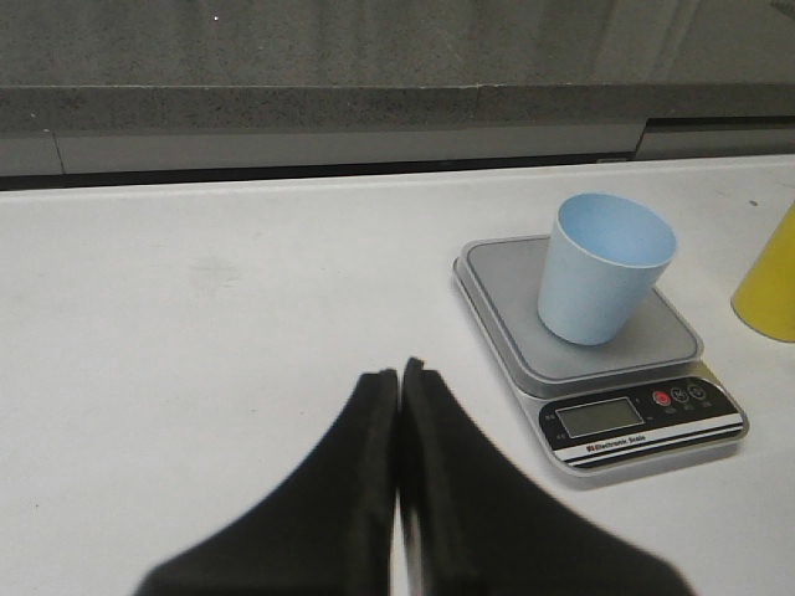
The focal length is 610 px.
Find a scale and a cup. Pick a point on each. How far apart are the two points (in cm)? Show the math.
Scale: at (630, 400), depth ~ 40.4 cm
Cup: at (611, 247), depth ~ 42.1 cm
Gap in the image plane ~ 10.2 cm
Depth gap = 42.1 - 40.4 = 1.7 cm
Straight-line distance = sqrt(gap in the image plane**2 + depth gap**2) = sqrt(10.2**2 + 1.7**2) = 10.3 cm
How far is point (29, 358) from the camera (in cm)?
40.3
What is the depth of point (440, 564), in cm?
6.3
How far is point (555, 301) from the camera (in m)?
0.400
